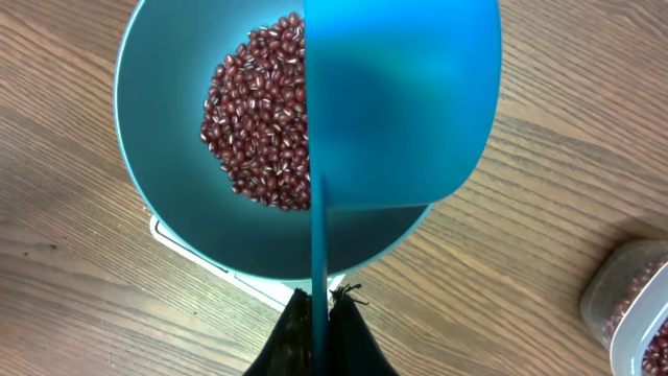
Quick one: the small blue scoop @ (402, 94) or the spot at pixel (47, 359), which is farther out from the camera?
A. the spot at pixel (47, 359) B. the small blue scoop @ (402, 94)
A
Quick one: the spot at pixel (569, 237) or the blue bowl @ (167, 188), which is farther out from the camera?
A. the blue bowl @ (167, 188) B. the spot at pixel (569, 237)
B
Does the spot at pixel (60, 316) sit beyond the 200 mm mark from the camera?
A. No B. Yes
B
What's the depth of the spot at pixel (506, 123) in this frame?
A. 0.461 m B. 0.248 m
B
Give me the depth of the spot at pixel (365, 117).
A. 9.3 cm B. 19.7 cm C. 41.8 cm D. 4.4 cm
A
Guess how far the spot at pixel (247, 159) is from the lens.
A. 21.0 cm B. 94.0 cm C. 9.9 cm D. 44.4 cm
A
